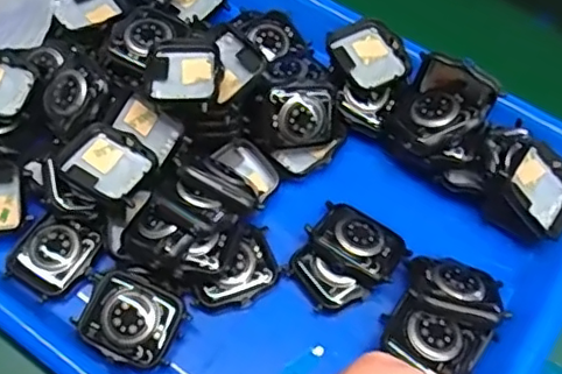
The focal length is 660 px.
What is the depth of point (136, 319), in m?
0.30
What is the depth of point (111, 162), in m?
0.32
